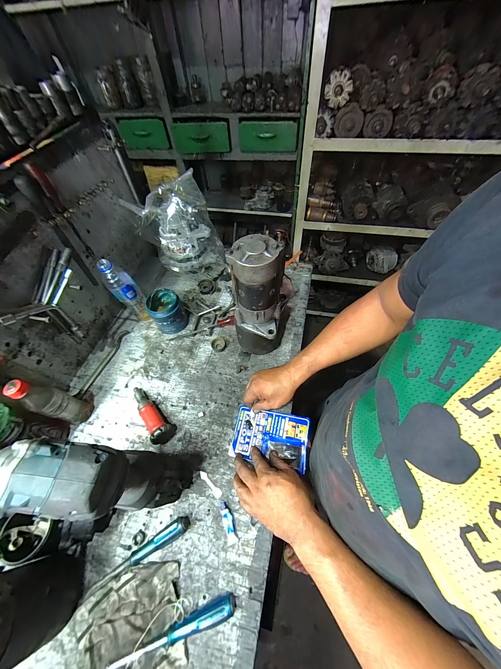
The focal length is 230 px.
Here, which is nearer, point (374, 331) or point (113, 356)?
point (374, 331)

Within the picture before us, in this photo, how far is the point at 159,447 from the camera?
0.522 meters

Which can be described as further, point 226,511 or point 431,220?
point 431,220

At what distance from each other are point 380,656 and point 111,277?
75.5cm

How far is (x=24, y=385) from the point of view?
424 mm

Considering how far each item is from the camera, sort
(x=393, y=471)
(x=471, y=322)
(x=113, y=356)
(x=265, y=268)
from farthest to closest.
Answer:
(x=113, y=356) > (x=265, y=268) > (x=393, y=471) > (x=471, y=322)

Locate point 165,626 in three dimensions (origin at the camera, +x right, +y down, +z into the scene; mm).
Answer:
(-137, 468, 371)

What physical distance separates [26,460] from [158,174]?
1.595m

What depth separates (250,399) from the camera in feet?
1.643

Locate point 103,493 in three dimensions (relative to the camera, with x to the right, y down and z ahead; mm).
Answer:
(-134, 145, 212)

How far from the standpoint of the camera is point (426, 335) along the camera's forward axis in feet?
0.723

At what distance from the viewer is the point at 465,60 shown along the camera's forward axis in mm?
678

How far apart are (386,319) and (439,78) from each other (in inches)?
33.75

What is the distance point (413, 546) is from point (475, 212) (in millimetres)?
300

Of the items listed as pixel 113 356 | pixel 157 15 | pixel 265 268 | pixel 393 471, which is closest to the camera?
pixel 393 471

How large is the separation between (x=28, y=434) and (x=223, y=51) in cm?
174.7

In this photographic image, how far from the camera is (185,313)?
714 millimetres

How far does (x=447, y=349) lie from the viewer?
203 millimetres

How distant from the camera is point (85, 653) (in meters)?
0.363

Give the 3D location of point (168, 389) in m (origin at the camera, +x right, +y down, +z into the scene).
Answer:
(-0.212, 0.143, 0.596)

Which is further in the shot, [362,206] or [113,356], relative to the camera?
[362,206]

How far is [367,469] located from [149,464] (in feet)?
1.030

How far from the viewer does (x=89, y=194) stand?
0.563 metres
